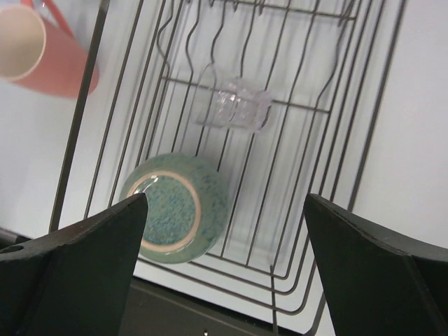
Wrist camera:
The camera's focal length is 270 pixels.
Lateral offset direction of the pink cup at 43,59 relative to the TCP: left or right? left
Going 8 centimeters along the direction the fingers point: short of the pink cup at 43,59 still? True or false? true
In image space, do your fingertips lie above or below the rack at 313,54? below
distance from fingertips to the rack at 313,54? 25.5 centimeters
